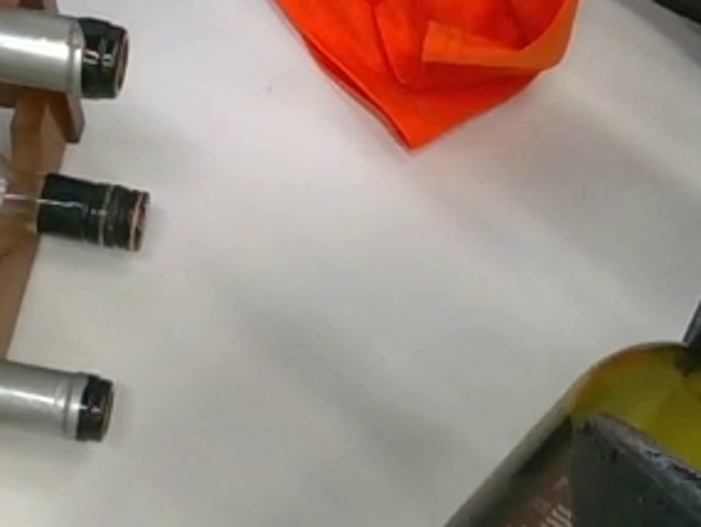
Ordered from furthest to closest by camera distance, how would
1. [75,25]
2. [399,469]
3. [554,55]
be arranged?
[554,55] → [399,469] → [75,25]

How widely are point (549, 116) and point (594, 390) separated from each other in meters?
0.249

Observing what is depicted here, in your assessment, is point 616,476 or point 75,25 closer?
point 616,476

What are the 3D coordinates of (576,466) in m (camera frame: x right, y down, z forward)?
(0.031, 0.028, 0.146)

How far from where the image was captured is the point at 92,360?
0.484 meters

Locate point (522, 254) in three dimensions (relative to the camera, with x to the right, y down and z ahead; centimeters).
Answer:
(8.3, -0.4, 52.8)

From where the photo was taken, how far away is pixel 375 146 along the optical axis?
55.2 cm

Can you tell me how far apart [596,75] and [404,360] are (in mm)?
201

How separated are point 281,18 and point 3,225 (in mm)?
206

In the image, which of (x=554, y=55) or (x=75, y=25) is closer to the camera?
(x=75, y=25)

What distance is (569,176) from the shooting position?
552 millimetres

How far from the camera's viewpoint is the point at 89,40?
381 millimetres

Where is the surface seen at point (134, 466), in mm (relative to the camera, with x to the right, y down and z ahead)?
(-96, 90, 461)

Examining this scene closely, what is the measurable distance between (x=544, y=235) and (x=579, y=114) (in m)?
0.078

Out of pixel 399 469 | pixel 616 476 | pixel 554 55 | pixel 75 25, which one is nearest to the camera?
pixel 616 476

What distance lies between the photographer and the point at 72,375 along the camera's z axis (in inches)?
17.14

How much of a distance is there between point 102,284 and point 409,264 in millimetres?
149

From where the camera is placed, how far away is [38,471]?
0.456 m

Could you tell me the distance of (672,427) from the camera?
1.104 ft

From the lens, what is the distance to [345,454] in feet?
1.547

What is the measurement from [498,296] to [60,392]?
21.2 centimetres

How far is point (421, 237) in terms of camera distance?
1.735ft

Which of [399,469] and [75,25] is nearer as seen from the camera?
[75,25]
